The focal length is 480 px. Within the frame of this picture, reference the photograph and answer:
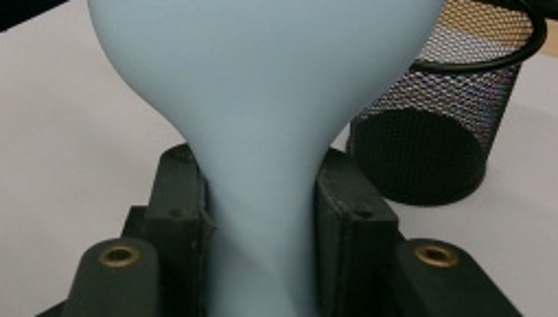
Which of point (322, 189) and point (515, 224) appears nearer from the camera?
point (322, 189)

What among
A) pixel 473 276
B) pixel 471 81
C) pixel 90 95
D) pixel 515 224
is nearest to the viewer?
pixel 473 276

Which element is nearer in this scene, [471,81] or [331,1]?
[331,1]

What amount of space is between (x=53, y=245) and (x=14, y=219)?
0.04 m

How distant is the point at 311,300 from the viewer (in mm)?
91

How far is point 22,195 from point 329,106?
277 millimetres

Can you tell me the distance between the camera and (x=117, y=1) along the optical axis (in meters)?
0.08

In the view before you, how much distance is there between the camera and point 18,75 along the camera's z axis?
40.1 cm

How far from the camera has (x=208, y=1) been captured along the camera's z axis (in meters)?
0.08

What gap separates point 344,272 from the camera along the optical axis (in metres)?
0.08

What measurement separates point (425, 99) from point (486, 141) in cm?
5.4

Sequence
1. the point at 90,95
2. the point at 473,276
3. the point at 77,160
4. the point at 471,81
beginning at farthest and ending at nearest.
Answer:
the point at 90,95, the point at 77,160, the point at 471,81, the point at 473,276

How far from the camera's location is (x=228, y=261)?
8.7 centimetres

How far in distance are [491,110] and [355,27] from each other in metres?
0.18

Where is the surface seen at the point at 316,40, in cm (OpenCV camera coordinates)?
(0.6, -2.0, 8.3)

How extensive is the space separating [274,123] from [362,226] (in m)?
0.02

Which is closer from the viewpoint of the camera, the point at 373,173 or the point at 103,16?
the point at 103,16

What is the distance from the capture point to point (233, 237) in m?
0.09

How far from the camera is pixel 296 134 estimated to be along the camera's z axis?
89mm

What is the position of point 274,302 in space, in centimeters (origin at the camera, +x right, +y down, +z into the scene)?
(-0.1, 2.6, 8.8)

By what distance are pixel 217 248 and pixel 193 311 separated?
14mm

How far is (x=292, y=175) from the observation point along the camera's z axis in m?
0.09

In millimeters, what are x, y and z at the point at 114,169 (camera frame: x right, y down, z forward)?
(-112, 8, 314)
